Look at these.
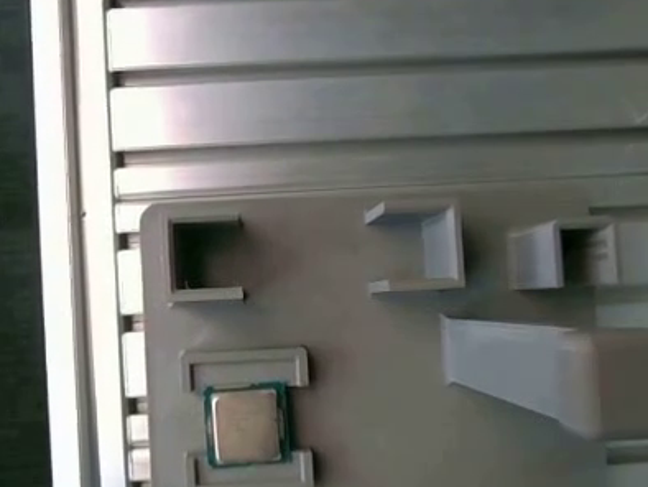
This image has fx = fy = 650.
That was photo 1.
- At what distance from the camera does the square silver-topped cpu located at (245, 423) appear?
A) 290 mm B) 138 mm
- A) 290 mm
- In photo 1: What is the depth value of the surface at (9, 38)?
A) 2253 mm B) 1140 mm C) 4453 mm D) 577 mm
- B) 1140 mm
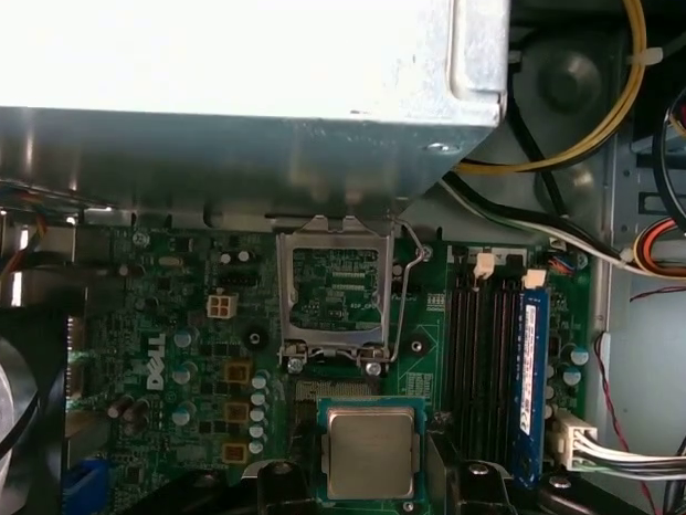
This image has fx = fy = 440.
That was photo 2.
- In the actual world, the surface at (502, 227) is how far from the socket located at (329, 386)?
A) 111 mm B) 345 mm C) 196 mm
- A) 111 mm
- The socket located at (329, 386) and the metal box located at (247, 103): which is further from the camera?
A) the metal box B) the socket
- B) the socket
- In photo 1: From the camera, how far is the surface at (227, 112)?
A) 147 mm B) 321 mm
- B) 321 mm
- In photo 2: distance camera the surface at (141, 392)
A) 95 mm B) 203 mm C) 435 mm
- B) 203 mm
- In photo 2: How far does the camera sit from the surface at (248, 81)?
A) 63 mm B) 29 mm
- A) 63 mm
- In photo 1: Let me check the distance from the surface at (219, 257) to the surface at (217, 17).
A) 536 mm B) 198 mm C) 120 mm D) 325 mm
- C) 120 mm
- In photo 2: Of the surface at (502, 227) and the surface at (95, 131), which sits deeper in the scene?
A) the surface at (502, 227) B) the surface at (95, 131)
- A) the surface at (502, 227)
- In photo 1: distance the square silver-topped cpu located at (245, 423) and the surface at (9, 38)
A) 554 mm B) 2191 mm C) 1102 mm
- C) 1102 mm
